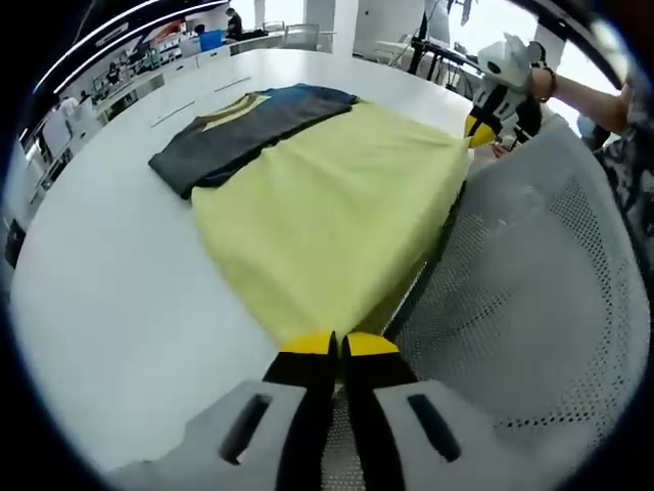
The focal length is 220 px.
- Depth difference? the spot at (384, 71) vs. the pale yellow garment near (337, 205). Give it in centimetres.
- 32.6 cm
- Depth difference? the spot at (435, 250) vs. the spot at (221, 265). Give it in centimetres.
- 3.9 cm
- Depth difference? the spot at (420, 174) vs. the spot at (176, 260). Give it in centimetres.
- 6.6 cm
